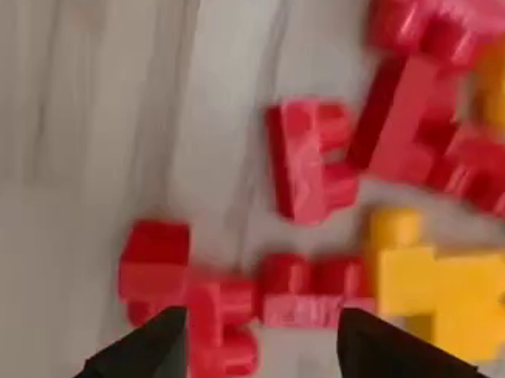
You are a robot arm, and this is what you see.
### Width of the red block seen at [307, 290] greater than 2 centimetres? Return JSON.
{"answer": true}

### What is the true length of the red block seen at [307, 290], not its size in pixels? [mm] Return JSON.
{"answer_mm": 60}

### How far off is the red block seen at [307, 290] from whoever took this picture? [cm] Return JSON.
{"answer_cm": 27.2}

